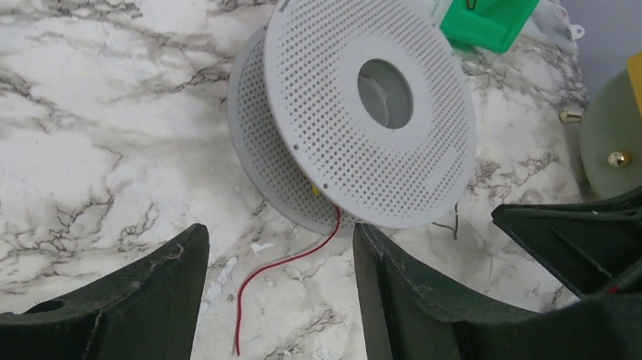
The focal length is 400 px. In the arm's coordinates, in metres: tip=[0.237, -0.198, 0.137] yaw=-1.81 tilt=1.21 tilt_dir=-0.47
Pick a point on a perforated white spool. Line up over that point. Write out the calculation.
Perforated white spool: at (278, 178)
Spot straight below the gripper: (189, 258)
Error right in the image ≈ 0.062 m
Error up in the image ≈ 0.062 m
Image right, in the arm's axes = (cos(yaw), sin(yaw)) = (cos(-1.81), sin(-1.81)) = (-0.237, -0.972)
Image up, in the arm's axes = (-sin(yaw), cos(yaw)) = (0.972, -0.237)
Move = error right · image right + error up · image up = 0.062 · (-0.237, -0.972) + 0.062 · (0.972, -0.237) = (0.046, -0.075) m
Goal = tip + move = (0.237, -0.198) + (0.046, -0.075) = (0.283, -0.273) m
Length of the move = √(0.046² + (-0.075)²) = 0.088 m
Lined up before the move (within 0.02 m)? 0.088 ≥ 0.02, so no
